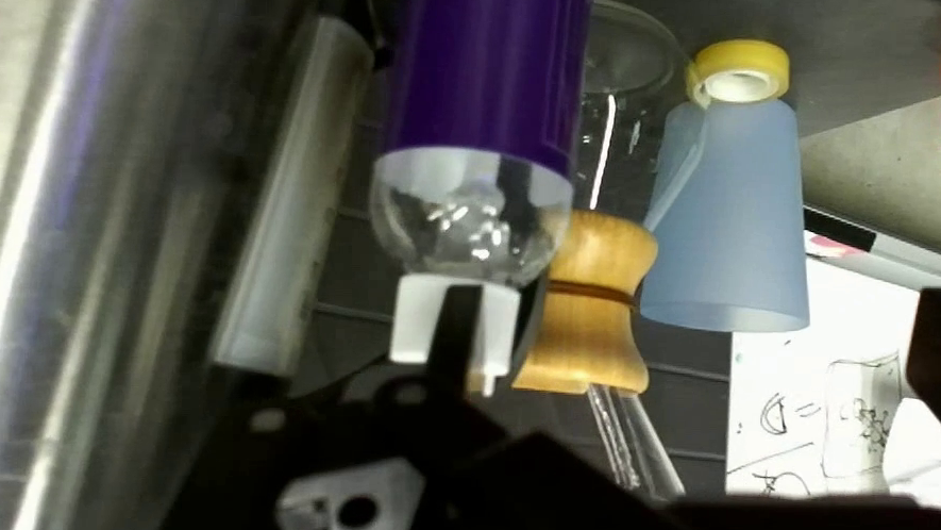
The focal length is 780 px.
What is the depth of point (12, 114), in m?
0.19
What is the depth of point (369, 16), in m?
0.24
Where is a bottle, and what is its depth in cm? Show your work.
Location: (473, 193)
Endpoints: (391, 98), (576, 124)
Size in the image = √((576 - 391)² + (124 - 98)²) = 187 px
Real size ≈ 4.2 cm
Distance from the camera = focal length × real size / size in the image = 780 × 4.2 / 187 = 17.5 cm
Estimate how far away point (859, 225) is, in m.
0.71
